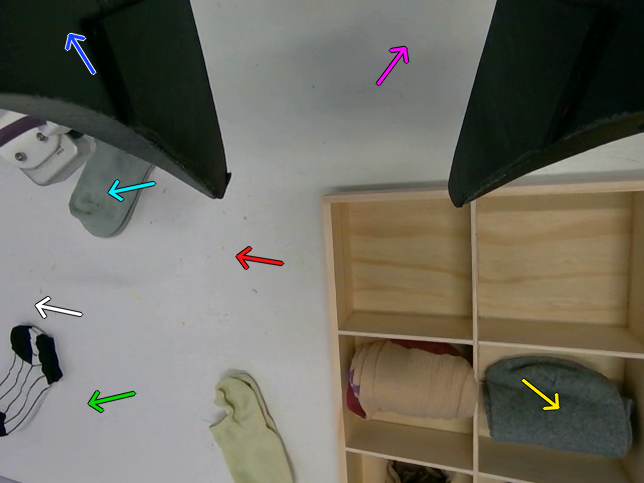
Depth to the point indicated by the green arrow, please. 20.9 in
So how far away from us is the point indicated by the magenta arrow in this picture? 12.6 in
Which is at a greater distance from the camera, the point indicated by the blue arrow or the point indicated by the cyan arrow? The point indicated by the cyan arrow
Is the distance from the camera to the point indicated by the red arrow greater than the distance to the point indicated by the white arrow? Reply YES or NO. NO
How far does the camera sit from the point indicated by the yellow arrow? 11.3 in
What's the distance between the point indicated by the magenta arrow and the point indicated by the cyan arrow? 13.9 in
